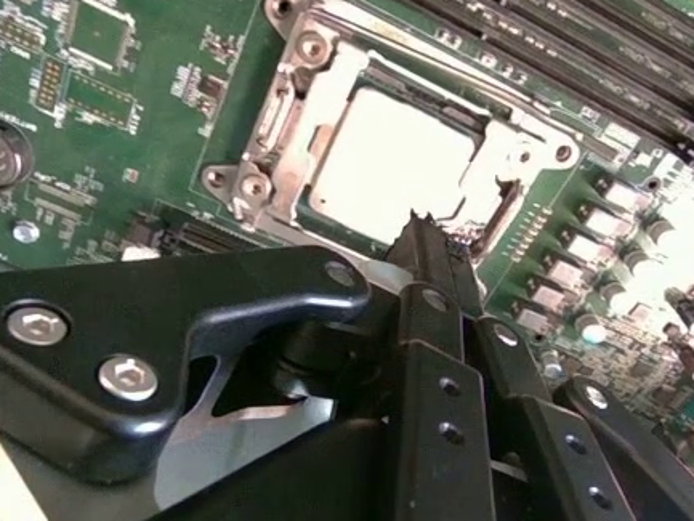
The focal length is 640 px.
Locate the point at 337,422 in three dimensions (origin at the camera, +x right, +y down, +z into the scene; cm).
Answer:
(-0.1, 2.2, 8.6)

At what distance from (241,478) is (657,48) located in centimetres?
17.1

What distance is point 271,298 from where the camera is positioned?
0.099 m

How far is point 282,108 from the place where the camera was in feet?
0.619

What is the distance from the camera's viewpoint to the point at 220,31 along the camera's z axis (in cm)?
18.7

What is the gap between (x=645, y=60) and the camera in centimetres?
18.1

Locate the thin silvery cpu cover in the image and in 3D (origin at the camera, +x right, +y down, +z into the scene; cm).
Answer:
(284, 98), at (-1.8, -4.7, 18.7)

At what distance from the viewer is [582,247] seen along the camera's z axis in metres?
0.204

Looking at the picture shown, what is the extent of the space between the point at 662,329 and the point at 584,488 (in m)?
0.167

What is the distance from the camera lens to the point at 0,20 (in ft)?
0.621

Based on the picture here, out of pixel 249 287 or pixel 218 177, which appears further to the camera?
pixel 218 177

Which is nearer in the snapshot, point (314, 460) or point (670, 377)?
point (314, 460)

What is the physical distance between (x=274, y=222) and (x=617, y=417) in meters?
0.130

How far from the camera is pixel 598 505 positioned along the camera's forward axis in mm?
78

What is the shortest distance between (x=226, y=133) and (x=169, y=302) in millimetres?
122

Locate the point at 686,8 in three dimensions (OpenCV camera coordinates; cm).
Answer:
(9.3, -6.9, 17.3)

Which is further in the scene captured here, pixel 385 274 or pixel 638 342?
pixel 638 342

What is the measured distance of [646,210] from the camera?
0.669ft
